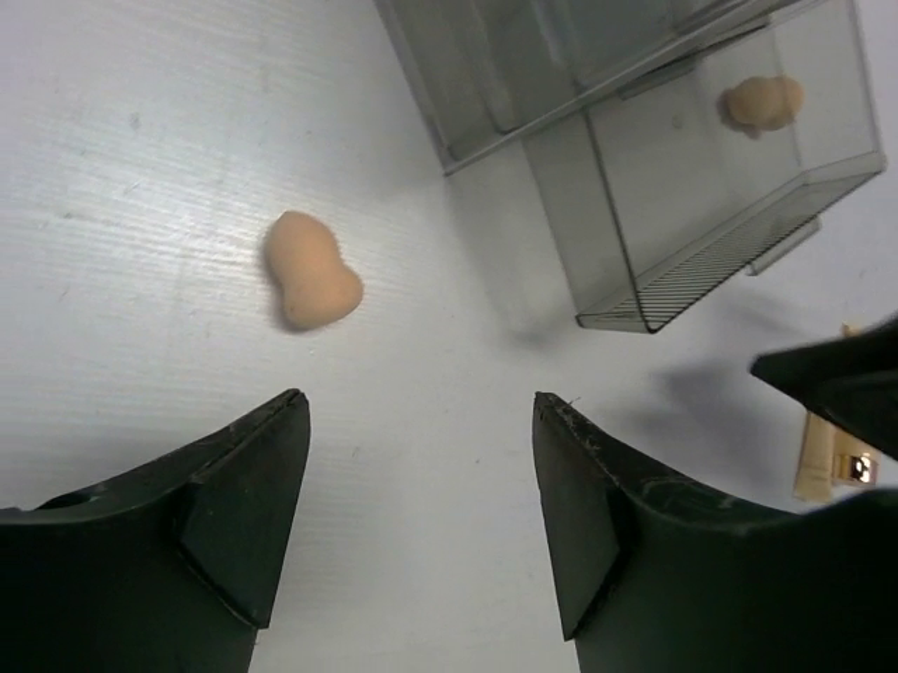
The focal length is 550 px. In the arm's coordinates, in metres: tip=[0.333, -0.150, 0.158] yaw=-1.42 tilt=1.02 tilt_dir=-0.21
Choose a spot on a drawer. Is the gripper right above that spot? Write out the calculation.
Drawer: at (702, 211)
Where the gripper would land: (288, 383)
Gap right in the picture ≈ 0.308 m
Gap up in the picture ≈ 0.126 m
Picture right, in the arm's axes = (cos(yaw), sin(yaw)) = (cos(-1.42), sin(-1.42)) = (0.150, -0.989)
Picture up, in the arm's axes = (-sin(yaw), cos(yaw)) = (0.989, 0.150)
Move = gap right × picture right + gap up × picture up = 0.308 × (0.150, -0.989) + 0.126 × (0.989, 0.150) = (0.171, -0.286) m
New position = tip + move = (0.333, -0.150) + (0.171, -0.286) = (0.504, -0.436) m
Length of the move = √(0.171² + (-0.286)²) = 0.333 m
Lined up (within 0.02 m)? 0.333 ≥ 0.02, so no
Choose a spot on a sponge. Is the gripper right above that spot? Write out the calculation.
Sponge: at (761, 103)
Where the gripper would land: (288, 383)
Gap right in the picture ≈ 0.337 m
Gap up in the picture ≈ 0.205 m
Picture right, in the arm's axes = (cos(yaw), sin(yaw)) = (cos(-1.42), sin(-1.42)) = (0.150, -0.989)
Picture up, in the arm's axes = (-sin(yaw), cos(yaw)) = (0.989, 0.150)
Move = gap right × picture right + gap up × picture up = 0.337 × (0.150, -0.989) + 0.205 × (0.989, 0.150) = (0.253, -0.303) m
New position = tip + move = (0.333, -0.150) + (0.253, -0.303) = (0.586, -0.453) m
Length of the move = √(0.253² + (-0.303)²) = 0.395 m
Lined up (within 0.02 m)? 0.395 ≥ 0.02, so no
